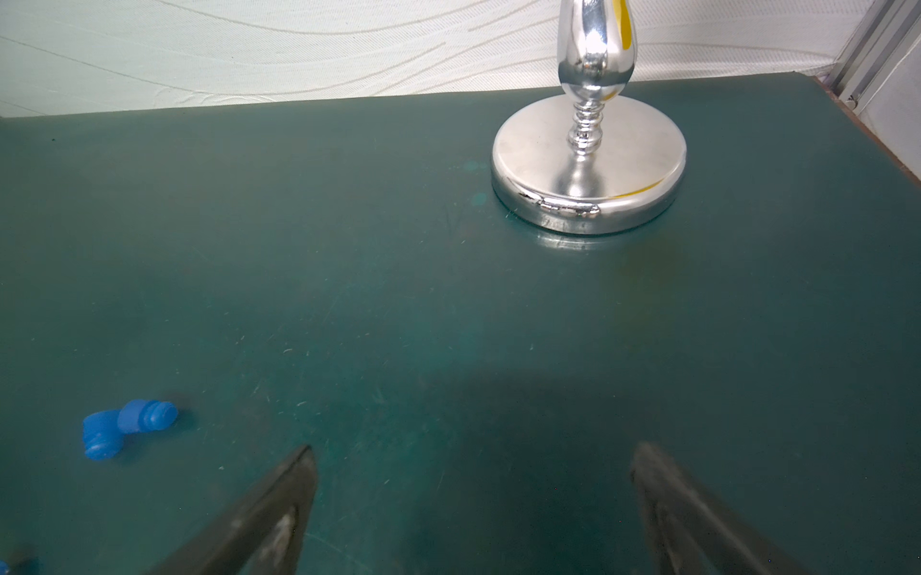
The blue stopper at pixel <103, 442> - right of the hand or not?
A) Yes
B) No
B) No
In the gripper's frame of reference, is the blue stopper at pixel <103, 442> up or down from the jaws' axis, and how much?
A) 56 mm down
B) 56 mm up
A) 56 mm down
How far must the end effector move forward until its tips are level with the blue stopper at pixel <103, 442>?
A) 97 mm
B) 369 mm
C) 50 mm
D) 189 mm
C) 50 mm
